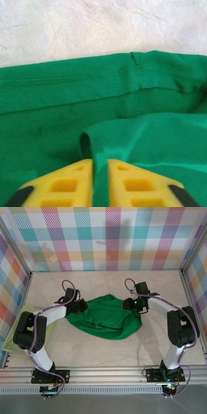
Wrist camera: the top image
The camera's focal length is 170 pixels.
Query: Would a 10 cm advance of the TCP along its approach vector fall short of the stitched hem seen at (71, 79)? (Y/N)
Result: N.
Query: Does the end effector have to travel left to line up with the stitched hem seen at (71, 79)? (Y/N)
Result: Y.
